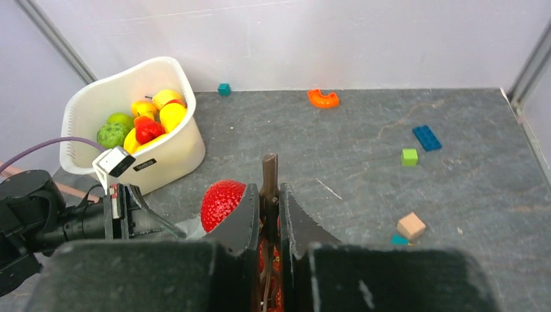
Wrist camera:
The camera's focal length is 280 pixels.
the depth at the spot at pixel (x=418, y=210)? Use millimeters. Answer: 499 millimeters
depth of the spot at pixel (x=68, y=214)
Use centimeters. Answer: 39.6 centimeters
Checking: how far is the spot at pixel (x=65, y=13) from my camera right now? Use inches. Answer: 29.4 inches
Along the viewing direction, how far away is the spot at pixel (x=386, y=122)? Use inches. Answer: 25.3 inches
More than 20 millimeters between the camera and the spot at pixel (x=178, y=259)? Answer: yes
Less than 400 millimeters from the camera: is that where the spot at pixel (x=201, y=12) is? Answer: no
